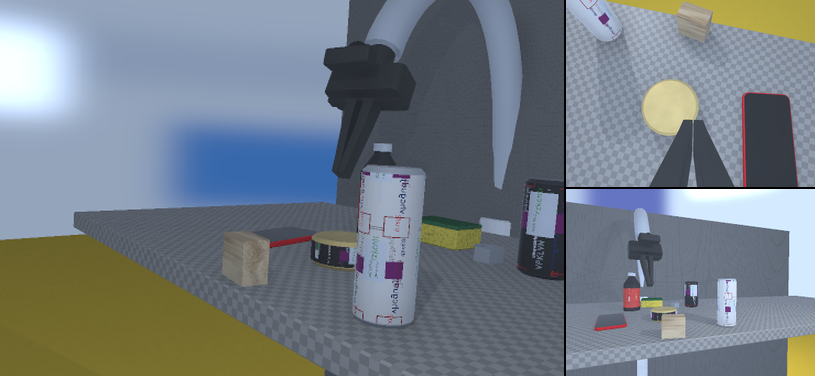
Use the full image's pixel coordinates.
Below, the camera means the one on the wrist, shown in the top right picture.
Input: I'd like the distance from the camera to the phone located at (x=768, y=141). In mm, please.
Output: 231 mm
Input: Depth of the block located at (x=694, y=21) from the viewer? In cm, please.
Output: 24.3 cm
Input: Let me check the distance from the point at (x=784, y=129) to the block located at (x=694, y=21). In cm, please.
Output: 22.1 cm
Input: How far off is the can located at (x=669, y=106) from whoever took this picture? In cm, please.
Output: 22.1 cm
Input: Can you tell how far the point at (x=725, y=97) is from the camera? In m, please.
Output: 0.258 m
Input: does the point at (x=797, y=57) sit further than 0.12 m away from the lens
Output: yes
